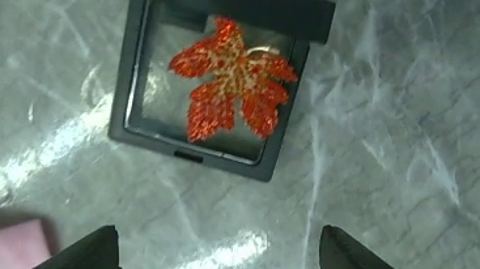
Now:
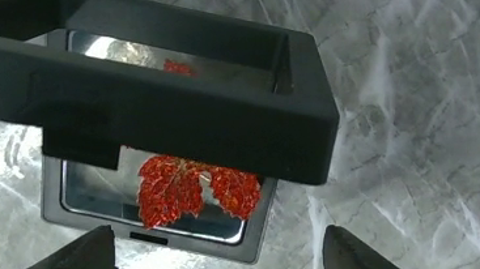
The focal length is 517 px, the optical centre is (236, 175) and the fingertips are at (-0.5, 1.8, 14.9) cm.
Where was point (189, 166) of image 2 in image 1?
[227, 93]
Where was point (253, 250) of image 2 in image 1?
[268, 170]
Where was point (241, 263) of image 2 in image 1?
[258, 182]
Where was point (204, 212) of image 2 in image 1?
[235, 130]
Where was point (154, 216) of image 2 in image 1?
[197, 131]
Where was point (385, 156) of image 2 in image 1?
[371, 101]
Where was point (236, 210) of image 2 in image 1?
[258, 129]
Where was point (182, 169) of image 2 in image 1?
[221, 94]
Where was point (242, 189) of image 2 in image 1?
[264, 113]
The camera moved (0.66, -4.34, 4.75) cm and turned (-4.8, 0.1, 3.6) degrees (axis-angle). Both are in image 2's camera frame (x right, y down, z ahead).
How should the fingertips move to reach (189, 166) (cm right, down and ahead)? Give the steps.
Same point in image 1: (227, 93)
Lens distortion: small
Without the rotation = (227, 93) rotated by (4.8, -0.1, -3.6) degrees = (219, 49)
Shift in y = 49 - 166 = -117 px
Pixels from centre = 49 - 175 = -126 px
Depth = (focal length · move down - pixels from centre · move ahead) / shift = (517 · (-4.34) - (-126) · 4.75) / (-117) = (-2243.78 - (-598.5)) / (-117) = -1645.28 / (-117) = 14.1 cm
Right of the camera = (x - centre x) · depth / focal length = (189 - 236) · 14.1 / 517 = -1.3 cm
Down from the camera = (y - centre y) · depth / focal length = (166 - 175) · 14.1 / 517 = -0.2 cm
Offset = (right, down, depth) - fingertips = (-1.3, -0.2, 14.1) - (-0.5, 1.8, 14.9) = (-0.8, -2.0, -0.8) cm
Would closing now pinch that exact spot? no
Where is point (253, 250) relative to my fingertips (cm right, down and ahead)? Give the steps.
Same point in image 1: (268, 170)
Lens distortion: small
Without the rotation = (268, 170) rotated by (4.8, -0.1, -3.6) degrees = (265, 125)
Shift in y = 125 - 250 = -125 px
Pixels from centre = 125 - 175 = -50 px
Depth = (focal length · move down - pixels from centre · move ahead) / shift = (517 · (-4.34) - (-50) · 4.75) / (-125) = (-2243.78 - (-237.5)) / (-125) = -2006.28 / (-125) = 16.1 cm
Right of the camera = (x - centre x) · depth / focal length = (253 - 236) · 16.1 / 517 = 0.5 cm
Down from the camera = (y - centre y) · depth / focal length = (250 - 175) · 16.1 / 517 = 2.3 cm
Offset = (right, down, depth) - fingertips = (0.5, 2.3, 16.1) - (-0.5, 1.8, 14.9) = (1.0, 0.5, 1.2) cm
Would closing now pinch that exact spot? maybe
